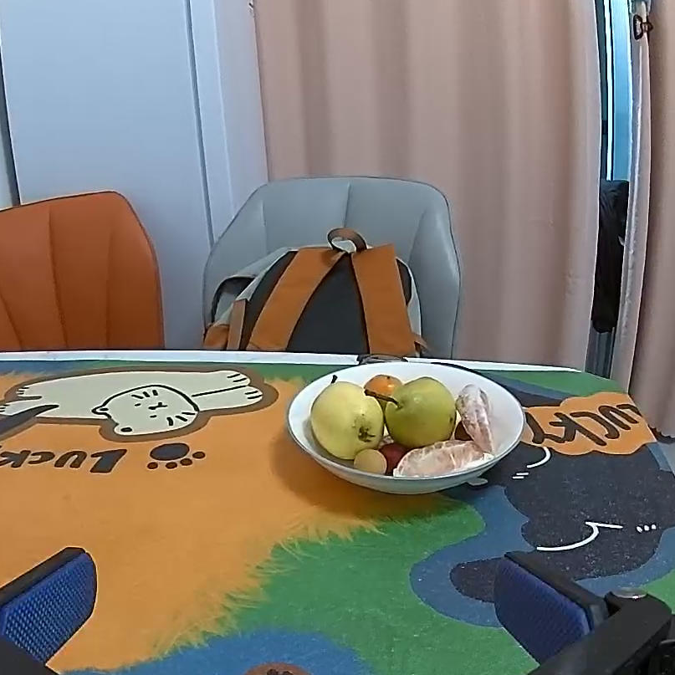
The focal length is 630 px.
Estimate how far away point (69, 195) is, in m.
1.32
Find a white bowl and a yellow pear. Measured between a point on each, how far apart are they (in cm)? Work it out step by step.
White bowl: pixel (307, 437), depth: about 52.9 cm
Yellow pear: pixel (345, 421), depth: about 49.9 cm
Difference across the image: about 3.3 cm
Depth difference = 52.9 - 49.9 = 3.0 cm
Distance = sqrt(difference across the image^2 + depth difference^2) = sqrt(3.3^2 + 3.0^2) = 4.5 cm
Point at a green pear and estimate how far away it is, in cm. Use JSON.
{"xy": [420, 410], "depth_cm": 48.6}
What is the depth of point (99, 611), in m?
0.40
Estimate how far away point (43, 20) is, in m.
1.14
